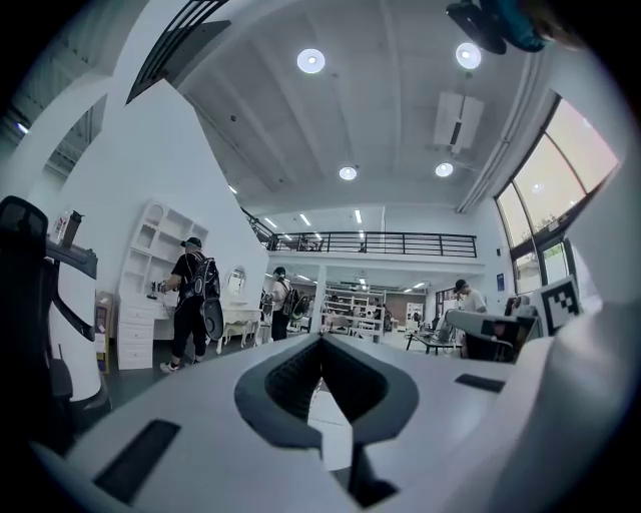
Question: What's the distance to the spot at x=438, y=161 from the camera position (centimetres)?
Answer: Roughly 396.3 cm.

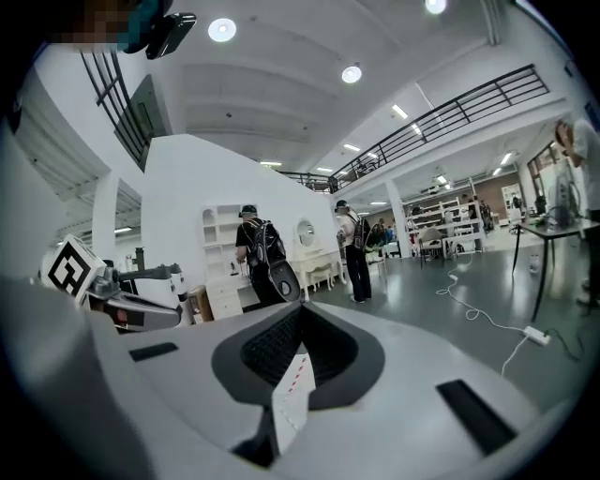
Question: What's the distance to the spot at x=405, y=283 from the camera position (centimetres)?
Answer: Roughly 217.2 cm.

